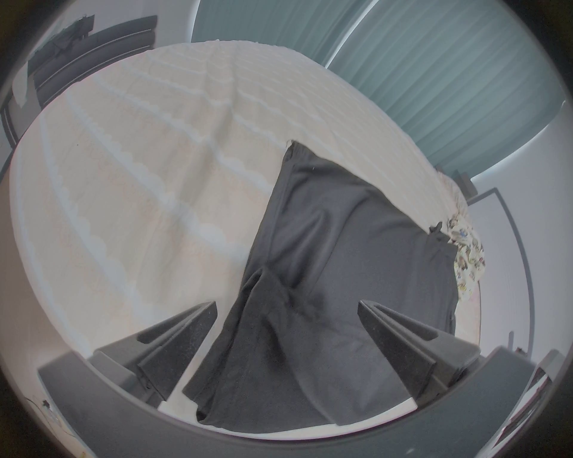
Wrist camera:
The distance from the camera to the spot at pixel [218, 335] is 9.7 centimeters.
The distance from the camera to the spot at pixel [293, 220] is 15.7 centimeters.
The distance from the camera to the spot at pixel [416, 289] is 21.2 centimeters.
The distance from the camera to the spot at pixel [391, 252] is 21.1 centimeters.
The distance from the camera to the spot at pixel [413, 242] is 25.3 centimeters.
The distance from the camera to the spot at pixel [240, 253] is 12.8 centimeters.
